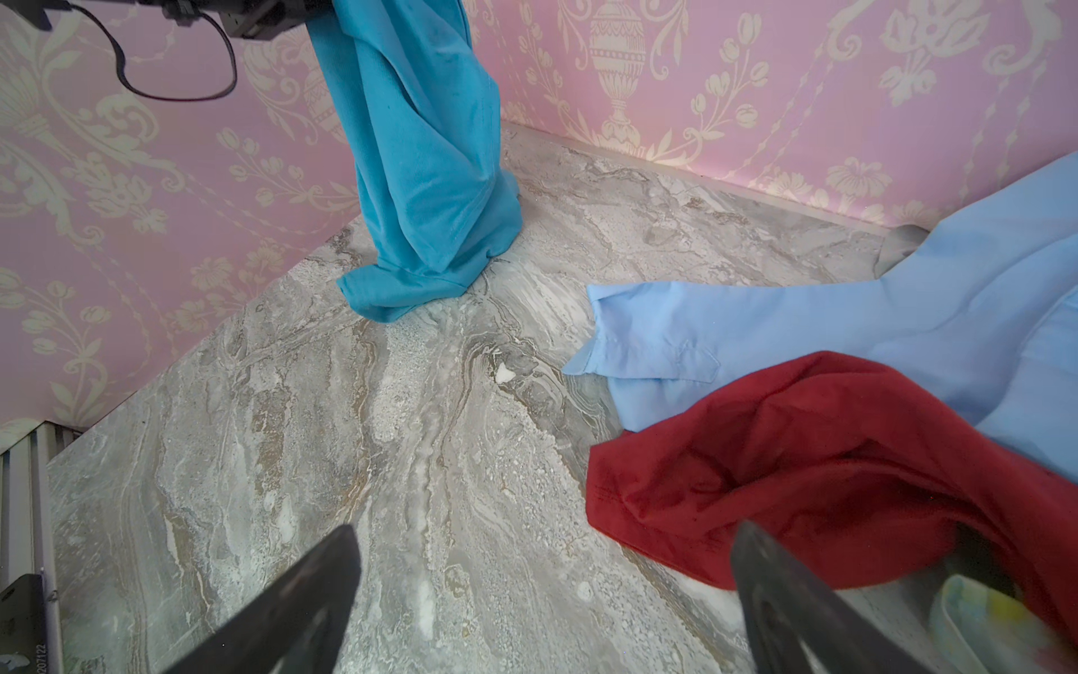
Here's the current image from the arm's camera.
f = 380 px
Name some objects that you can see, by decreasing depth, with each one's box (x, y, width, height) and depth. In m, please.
1. light blue cloth: [307, 0, 215, 322]; 0.311 m
2. red cloth: [587, 352, 491, 289]; 0.212 m

